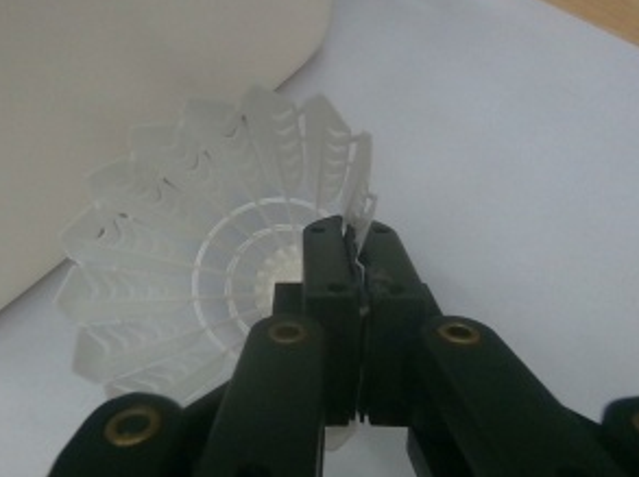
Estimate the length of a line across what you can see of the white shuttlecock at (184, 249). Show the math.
Actual span ≈ 10.9 cm
Opposite edges: (74, 365), (325, 102)
Span in the image = √((325 − 74)² + (365 − 102)²) = 364 px
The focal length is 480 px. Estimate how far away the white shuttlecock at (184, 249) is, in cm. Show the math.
Depth = focal length × actual span ÷ span in the image = 480 × 10.9 ÷ 364 = 14.4 cm
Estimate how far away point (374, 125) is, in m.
0.219
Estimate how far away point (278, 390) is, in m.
0.061
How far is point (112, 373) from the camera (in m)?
0.137
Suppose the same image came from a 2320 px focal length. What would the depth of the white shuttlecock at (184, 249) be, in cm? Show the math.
Depth = focal length × actual span ÷ span in the image = 2320 × 10.9 ÷ 364 = 69.5 cm
